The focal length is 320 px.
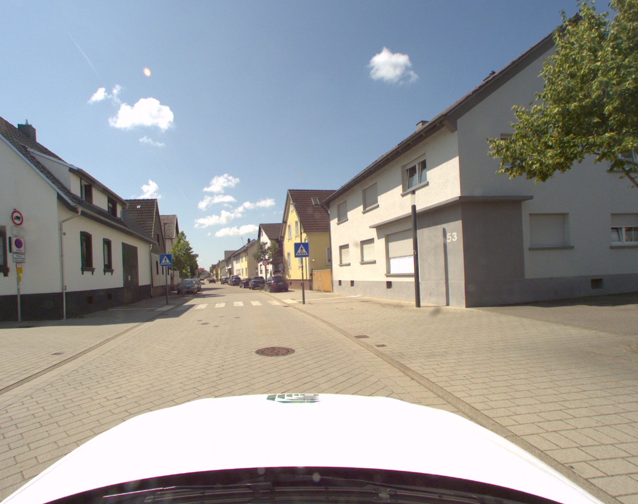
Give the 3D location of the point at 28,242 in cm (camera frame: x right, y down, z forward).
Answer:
(-1144, -39, 1158)

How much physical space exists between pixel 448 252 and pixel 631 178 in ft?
22.5

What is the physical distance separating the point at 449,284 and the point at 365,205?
810 cm

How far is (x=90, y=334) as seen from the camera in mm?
8646

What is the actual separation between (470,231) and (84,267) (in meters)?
16.8

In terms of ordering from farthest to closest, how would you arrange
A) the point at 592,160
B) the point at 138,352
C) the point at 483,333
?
the point at 483,333
the point at 138,352
the point at 592,160

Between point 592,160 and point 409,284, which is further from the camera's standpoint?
point 409,284

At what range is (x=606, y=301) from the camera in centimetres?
1169

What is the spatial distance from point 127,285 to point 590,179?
24163mm

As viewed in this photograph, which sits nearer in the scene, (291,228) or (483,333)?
(483,333)

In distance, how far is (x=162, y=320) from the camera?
11543mm

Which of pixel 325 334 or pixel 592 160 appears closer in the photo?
pixel 592 160

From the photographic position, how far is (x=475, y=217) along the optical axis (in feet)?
39.3

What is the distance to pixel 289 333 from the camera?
8.04 m

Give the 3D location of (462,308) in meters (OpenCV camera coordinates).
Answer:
(4.88, 1.95, 11.44)

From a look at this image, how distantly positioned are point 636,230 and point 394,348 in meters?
14.1

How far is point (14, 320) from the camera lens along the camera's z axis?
1126 centimetres

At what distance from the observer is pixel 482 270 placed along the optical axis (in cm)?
1190

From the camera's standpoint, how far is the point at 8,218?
37.7 feet

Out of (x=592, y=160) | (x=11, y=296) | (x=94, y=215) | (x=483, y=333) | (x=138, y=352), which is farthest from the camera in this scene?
(x=94, y=215)

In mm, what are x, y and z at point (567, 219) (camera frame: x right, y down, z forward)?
(9291, -1149, 13171)

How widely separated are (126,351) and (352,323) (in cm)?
594

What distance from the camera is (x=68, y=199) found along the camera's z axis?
1186 centimetres
